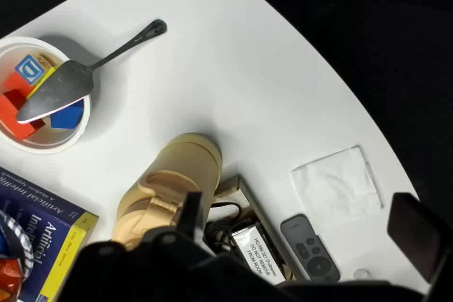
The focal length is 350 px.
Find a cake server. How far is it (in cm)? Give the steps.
Position in the image: (65, 84)
Edge pixels: (16, 114), (166, 24)
Size in the image = √((166 - 16)² + (114 - 24)²) = 175 px
Real size ≈ 22.4 cm
Distance from the camera = focal length × real size / size in the image = 350 × 22.4 / 175 = 44.8 cm
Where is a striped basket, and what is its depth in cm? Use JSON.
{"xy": [23, 238], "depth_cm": 50.9}
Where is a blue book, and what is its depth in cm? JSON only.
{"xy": [46, 219], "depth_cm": 53.4}
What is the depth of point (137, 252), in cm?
11.6
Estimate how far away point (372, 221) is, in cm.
54.1
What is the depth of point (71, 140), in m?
0.475
